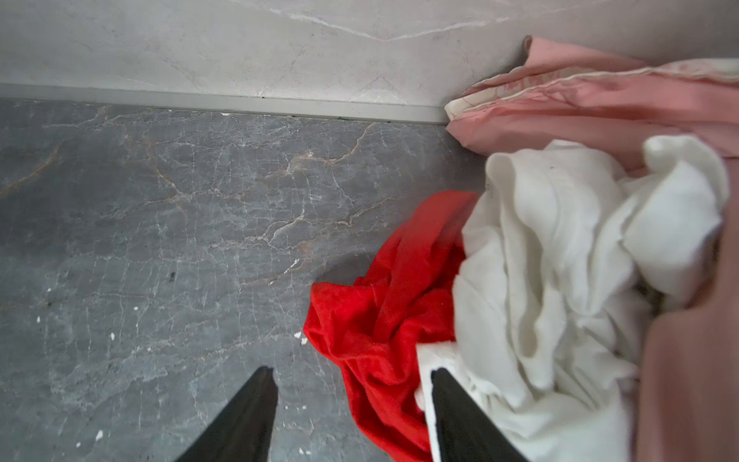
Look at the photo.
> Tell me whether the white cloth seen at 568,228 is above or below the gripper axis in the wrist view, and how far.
up by 3.2 centimetres
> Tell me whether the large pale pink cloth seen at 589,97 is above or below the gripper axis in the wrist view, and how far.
up by 8.4 centimetres
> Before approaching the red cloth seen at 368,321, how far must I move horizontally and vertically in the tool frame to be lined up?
right by 1.1 centimetres, down by 5.0 centimetres
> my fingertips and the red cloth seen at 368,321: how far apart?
9.1 centimetres
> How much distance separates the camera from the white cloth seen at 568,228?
12.6 centimetres
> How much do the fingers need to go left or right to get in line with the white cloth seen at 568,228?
right by 10.6 centimetres
